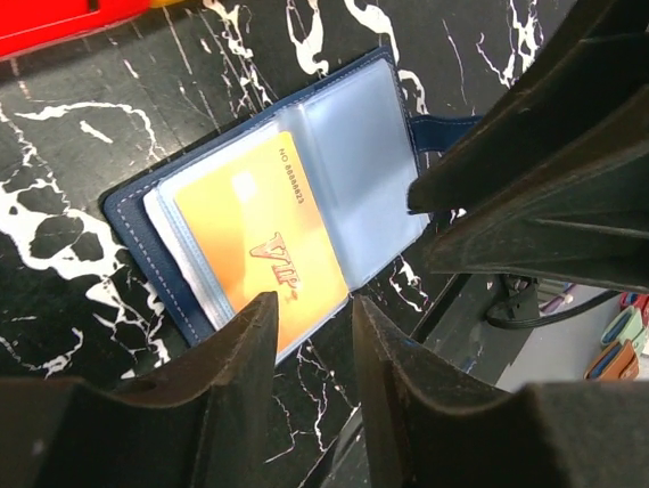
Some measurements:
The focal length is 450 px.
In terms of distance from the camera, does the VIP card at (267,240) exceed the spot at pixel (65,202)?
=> yes
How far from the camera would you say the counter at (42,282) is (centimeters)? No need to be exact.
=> 14
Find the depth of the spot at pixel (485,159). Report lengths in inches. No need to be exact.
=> 7
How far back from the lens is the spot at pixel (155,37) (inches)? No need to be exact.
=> 6
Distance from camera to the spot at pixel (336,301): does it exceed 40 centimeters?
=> no
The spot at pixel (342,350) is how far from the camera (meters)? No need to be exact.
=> 0.24
